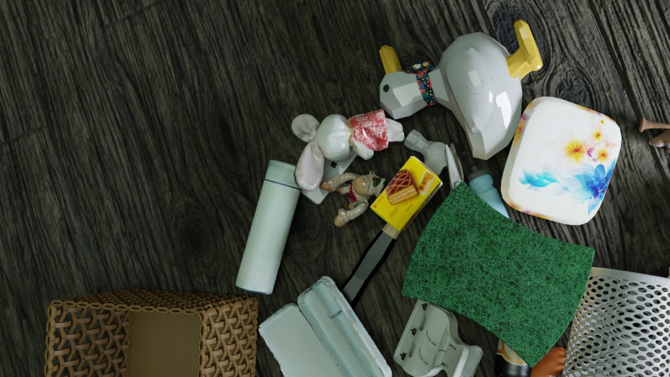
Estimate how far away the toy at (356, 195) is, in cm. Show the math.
Opposite edges: (335, 225), (385, 179)
True span parallel to the image plane: about 11.5 cm
Span in pixels = sqrt((385 - 335)^2 + (225 - 179)^2) = 68 px
Focal length: about 570 px
Distance from the camera = focal length * true span / span in pixels = 570 * 11.5 / 68 = 96.4 cm
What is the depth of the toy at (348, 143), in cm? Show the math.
Opposite edges: (294, 133), (404, 133)
True span parallel to the image plane: about 18.5 cm
Span in pixels = 404 - 294 = 110 px
Distance from the camera = focal length * true span / span in pixels = 570 * 18.5 / 110 = 95.9 cm
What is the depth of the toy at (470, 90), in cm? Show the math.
Opposite edges: (382, 64), (542, 64)
True span parallel to the image plane: about 25.9 cm
Span in pixels = 542 - 382 = 160 px
Distance from the camera = focal length * true span / span in pixels = 570 * 25.9 / 160 = 92.3 cm
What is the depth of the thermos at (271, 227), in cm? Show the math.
Opposite edges: (288, 163), (252, 292)
True span parallel to the image plane: about 23.4 cm
Span in pixels = sqrt((288 - 252)^2 + (292 - 163)^2) = 134 px
Distance from the camera = focal length * true span / span in pixels = 570 * 23.4 / 134 = 99.5 cm
